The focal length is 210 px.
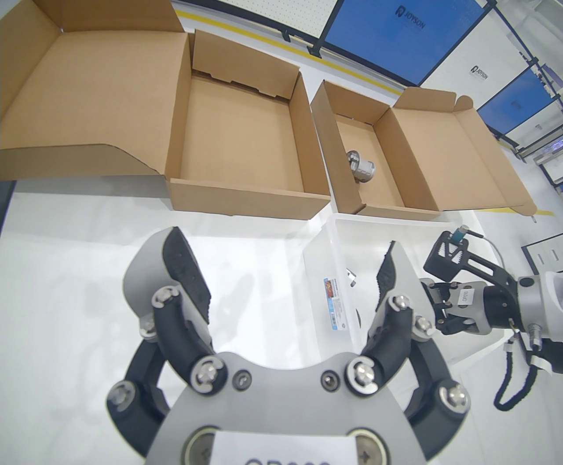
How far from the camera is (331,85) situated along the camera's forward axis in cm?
44.6

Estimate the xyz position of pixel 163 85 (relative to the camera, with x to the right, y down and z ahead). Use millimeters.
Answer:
(-158, -202, 276)

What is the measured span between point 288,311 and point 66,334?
9.53 inches

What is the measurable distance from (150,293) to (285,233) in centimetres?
25.9

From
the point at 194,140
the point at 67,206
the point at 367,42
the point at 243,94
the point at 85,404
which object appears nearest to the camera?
the point at 85,404

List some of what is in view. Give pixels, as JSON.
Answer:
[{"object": "black coiled cable", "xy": [509, 369]}]

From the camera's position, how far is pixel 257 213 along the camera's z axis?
1.027ft

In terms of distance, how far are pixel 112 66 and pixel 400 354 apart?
0.432m

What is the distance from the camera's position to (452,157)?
472 millimetres

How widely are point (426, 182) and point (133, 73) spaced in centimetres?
54.1

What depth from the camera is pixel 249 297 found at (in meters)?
0.273

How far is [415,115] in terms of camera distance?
51.7cm

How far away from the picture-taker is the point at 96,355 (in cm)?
19.6

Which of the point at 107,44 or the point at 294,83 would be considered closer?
the point at 107,44

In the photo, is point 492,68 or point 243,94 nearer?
point 243,94

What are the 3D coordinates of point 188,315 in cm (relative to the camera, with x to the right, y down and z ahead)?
(-3.5, 3.2, 8.1)

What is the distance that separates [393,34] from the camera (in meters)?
1.625

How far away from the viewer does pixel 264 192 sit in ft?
0.862
